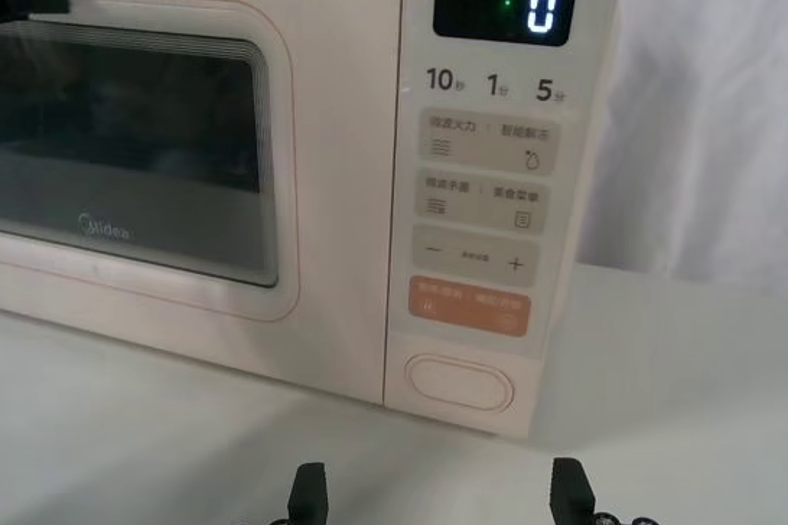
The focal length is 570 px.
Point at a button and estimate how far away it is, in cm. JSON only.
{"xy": [446, 380], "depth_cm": 29.9}
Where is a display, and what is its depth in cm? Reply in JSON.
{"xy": [481, 5], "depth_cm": 21.5}
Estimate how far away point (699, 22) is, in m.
0.511
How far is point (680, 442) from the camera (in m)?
0.332
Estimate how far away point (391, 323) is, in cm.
29.3
